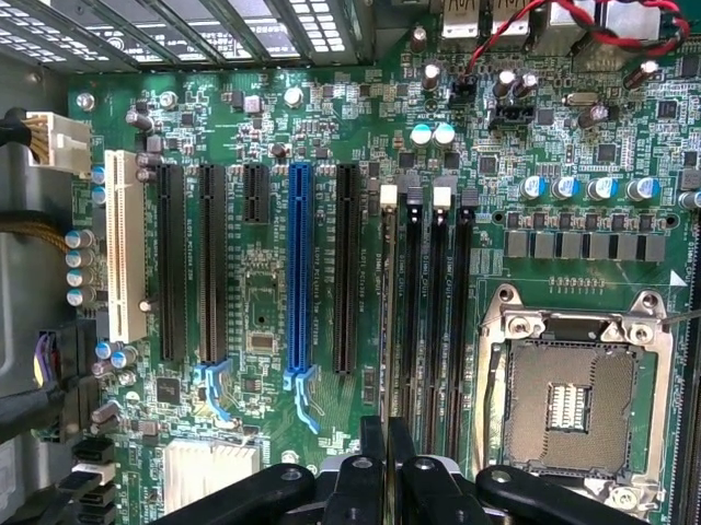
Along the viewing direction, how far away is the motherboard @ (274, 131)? 7.5 in
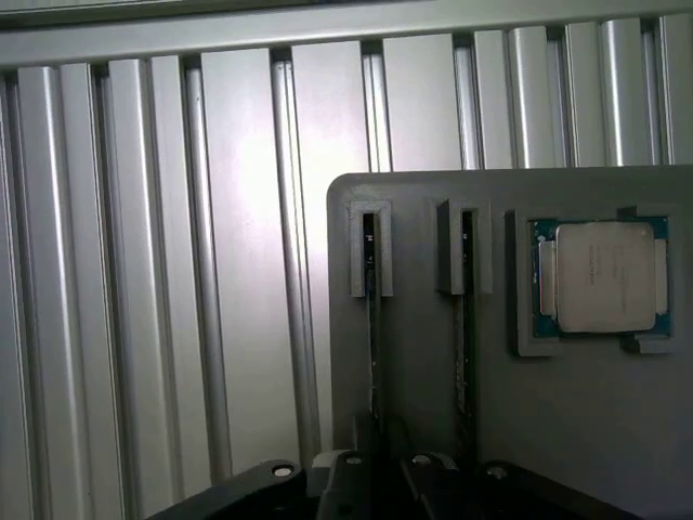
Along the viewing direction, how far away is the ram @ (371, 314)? 6.4 in
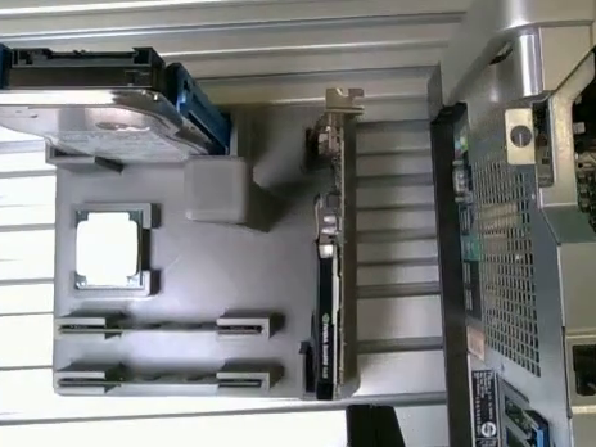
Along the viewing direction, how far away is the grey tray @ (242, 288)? 14.2 in
